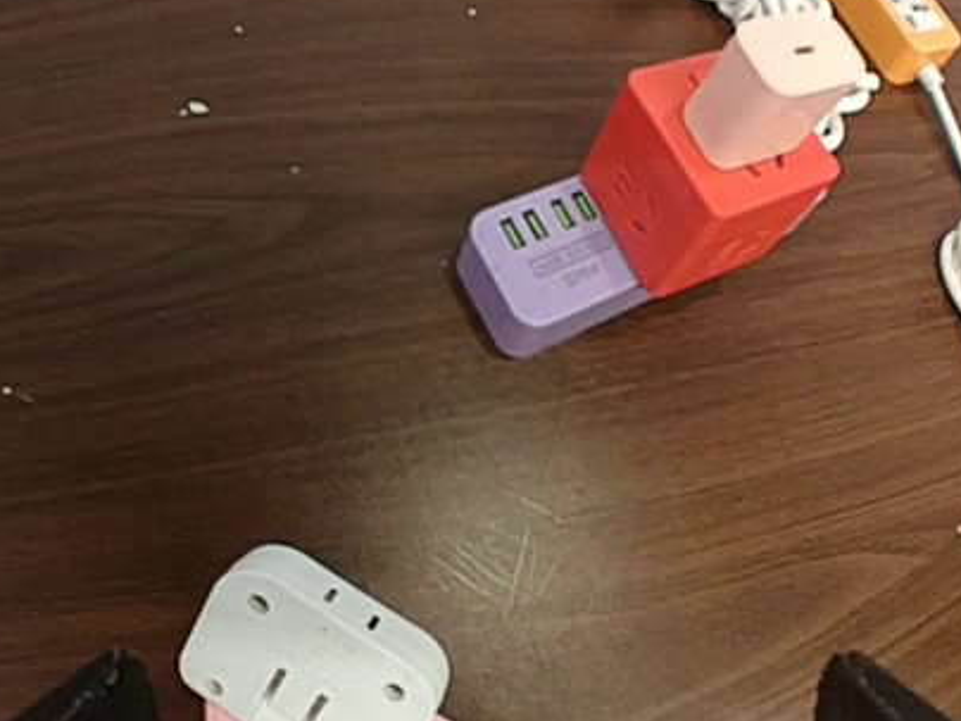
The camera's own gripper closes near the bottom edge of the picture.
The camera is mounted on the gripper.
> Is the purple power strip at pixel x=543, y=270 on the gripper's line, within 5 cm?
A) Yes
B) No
A) Yes
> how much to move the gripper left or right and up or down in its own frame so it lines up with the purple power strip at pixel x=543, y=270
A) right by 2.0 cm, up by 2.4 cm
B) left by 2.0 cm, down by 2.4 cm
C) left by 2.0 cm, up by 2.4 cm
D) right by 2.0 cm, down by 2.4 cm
D) right by 2.0 cm, down by 2.4 cm
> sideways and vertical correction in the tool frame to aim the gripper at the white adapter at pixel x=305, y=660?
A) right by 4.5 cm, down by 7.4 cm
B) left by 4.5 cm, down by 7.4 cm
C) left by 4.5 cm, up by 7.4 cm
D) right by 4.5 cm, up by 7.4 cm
B) left by 4.5 cm, down by 7.4 cm
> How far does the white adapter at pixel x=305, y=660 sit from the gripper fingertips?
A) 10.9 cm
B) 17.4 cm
A) 10.9 cm
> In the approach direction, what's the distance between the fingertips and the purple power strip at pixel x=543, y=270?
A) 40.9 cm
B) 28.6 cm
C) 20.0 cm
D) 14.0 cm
C) 20.0 cm
